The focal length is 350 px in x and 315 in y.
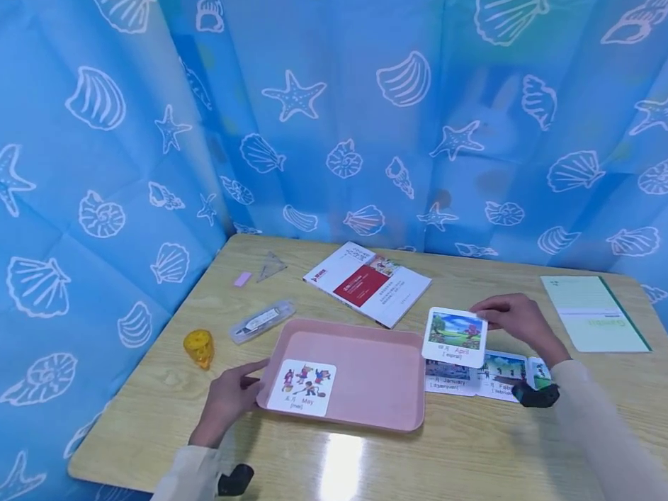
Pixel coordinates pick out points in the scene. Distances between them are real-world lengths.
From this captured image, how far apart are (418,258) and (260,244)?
15.73 inches

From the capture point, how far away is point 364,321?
0.707 m

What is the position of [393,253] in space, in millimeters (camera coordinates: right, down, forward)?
(144, 7, 843)

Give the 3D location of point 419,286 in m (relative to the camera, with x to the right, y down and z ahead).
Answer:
(0.187, 0.086, 0.755)

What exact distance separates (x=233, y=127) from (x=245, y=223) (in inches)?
11.54

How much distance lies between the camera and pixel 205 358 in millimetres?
667

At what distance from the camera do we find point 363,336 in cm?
68.5

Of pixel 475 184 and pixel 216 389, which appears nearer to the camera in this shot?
pixel 216 389

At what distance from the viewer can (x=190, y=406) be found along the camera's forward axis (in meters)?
0.614

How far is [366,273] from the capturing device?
2.607 ft

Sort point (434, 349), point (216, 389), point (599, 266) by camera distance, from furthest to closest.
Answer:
1. point (599, 266)
2. point (434, 349)
3. point (216, 389)

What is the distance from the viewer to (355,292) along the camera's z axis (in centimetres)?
75.8

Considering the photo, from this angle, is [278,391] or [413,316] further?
[413,316]

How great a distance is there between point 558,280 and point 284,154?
0.677m

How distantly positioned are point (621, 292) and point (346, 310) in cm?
63.5

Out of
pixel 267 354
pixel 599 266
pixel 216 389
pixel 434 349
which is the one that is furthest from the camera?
pixel 599 266

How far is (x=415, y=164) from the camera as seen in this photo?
0.672 metres

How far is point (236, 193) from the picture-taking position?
32.66 inches

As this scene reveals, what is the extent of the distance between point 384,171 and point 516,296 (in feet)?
1.197

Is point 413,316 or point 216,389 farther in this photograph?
point 413,316

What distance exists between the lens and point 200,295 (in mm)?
789

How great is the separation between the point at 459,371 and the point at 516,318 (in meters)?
0.178

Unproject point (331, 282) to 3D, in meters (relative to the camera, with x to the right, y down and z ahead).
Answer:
(-0.005, 0.077, 0.784)
